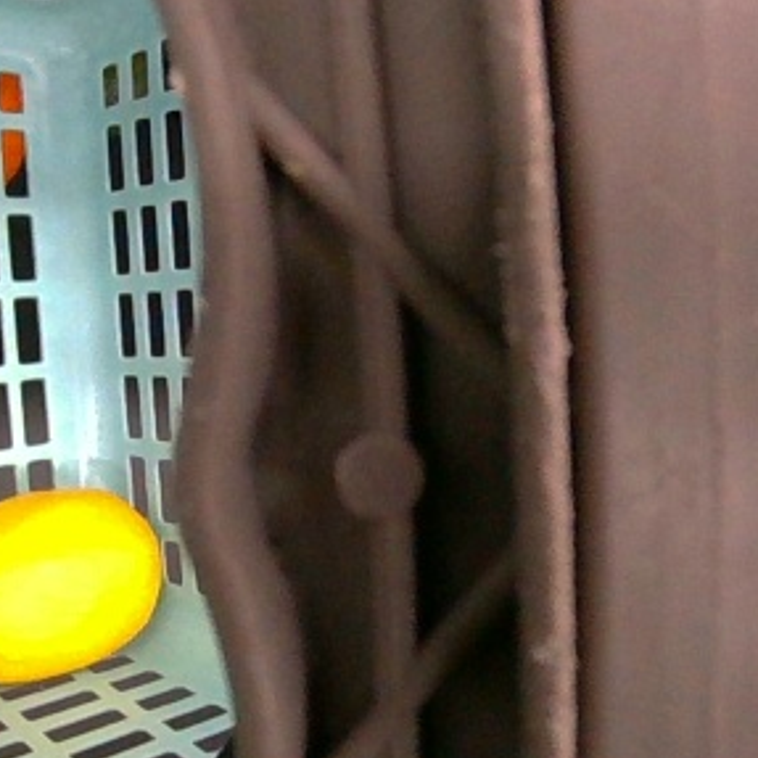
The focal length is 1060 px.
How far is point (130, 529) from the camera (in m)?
0.323
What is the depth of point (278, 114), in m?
0.074
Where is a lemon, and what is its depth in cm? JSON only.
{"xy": [43, 582], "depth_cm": 29.9}
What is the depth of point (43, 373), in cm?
34.1
